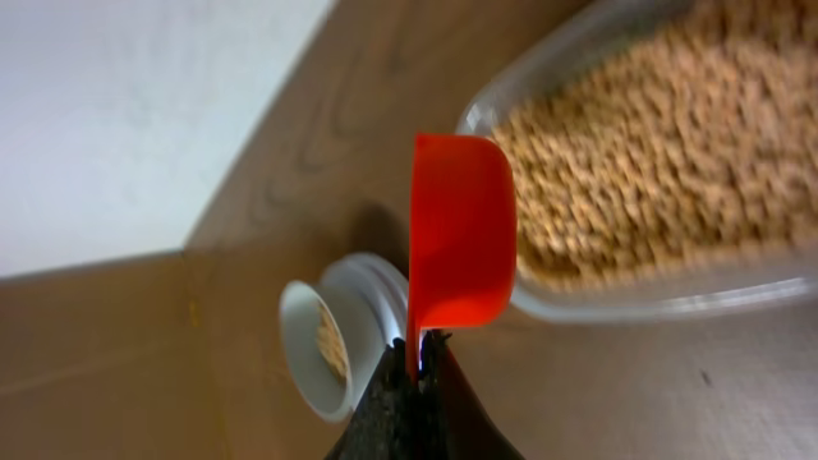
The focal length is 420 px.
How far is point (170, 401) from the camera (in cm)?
94.4
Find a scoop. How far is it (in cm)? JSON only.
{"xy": [464, 215], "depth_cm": 9.8}
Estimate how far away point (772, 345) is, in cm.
18.9
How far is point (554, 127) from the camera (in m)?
0.199
